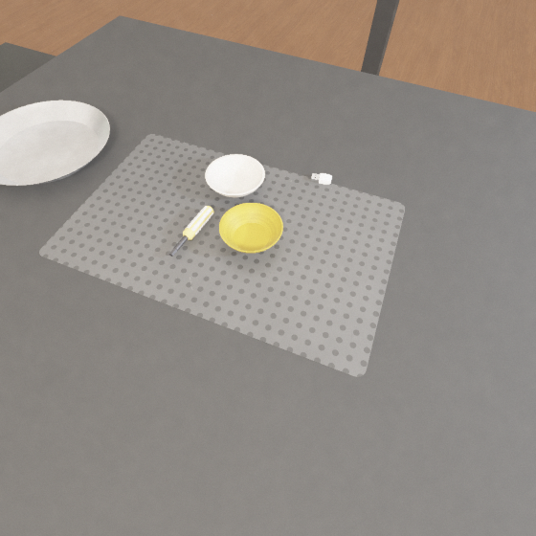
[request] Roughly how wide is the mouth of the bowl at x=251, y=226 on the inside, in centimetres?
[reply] 8.0 cm.
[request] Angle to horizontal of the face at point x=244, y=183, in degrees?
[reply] 0°.
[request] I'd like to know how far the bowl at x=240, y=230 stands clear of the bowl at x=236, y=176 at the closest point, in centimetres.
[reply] 1.8 cm.
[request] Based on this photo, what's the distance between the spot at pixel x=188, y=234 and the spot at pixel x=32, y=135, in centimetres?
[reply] 36.0 cm.
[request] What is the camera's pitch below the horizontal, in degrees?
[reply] 57°.
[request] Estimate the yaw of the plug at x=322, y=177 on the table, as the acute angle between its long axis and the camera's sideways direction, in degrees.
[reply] 12°.
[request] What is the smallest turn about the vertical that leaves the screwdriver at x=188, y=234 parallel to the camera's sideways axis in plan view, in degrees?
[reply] 62°.
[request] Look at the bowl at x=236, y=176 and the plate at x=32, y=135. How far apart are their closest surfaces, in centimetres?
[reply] 16.7 cm.
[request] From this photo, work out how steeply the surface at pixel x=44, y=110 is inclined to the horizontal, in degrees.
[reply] 41°.
